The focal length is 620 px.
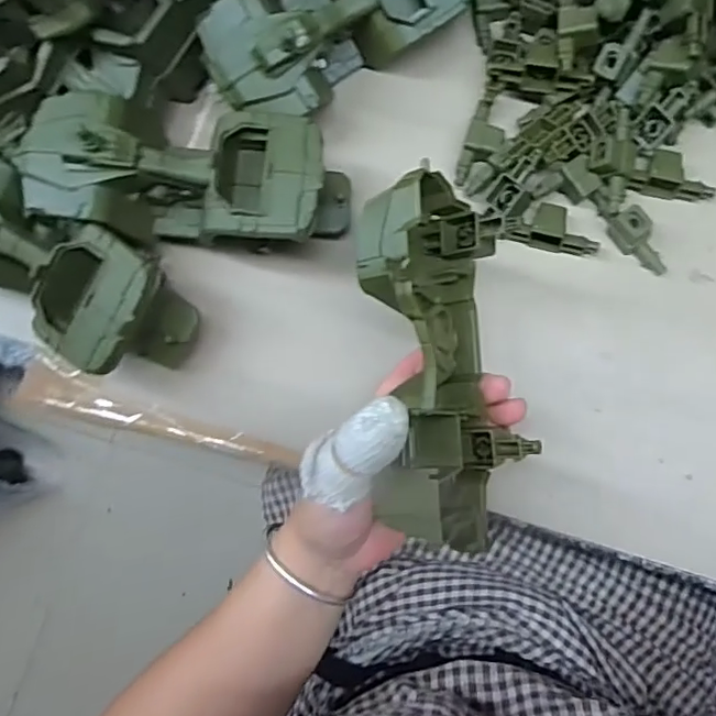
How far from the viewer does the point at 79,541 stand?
123.2 centimetres

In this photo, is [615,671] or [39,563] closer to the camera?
[615,671]

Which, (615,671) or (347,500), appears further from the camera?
(615,671)

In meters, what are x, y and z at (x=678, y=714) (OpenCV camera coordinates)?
(0.259, 0.288, 0.465)

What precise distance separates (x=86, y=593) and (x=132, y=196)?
1.063 metres

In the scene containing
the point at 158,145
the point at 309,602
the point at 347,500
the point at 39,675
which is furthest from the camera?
the point at 39,675

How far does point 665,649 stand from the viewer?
0.475 metres

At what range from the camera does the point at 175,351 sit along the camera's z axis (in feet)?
1.379

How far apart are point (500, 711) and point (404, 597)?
15.3 cm

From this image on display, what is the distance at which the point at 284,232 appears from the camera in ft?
1.239

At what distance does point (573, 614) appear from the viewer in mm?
483

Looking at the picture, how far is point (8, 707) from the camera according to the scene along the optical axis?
1.210m

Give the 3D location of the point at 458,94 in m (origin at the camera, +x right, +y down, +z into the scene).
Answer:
(0.074, -0.191, 0.442)

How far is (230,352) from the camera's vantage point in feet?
1.411

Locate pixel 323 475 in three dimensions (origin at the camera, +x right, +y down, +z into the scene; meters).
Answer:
(-0.014, 0.056, 0.295)

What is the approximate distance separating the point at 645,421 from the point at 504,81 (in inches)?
9.60

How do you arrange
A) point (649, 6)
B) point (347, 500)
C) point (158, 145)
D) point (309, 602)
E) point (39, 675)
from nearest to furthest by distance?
1. point (347, 500)
2. point (309, 602)
3. point (649, 6)
4. point (158, 145)
5. point (39, 675)

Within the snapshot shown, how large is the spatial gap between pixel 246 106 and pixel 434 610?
1.298ft

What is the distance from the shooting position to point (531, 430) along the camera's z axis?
38.5cm

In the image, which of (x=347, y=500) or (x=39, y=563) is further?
(x=39, y=563)

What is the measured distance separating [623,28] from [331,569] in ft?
1.247

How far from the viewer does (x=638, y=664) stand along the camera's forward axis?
476mm

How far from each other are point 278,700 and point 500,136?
373 mm
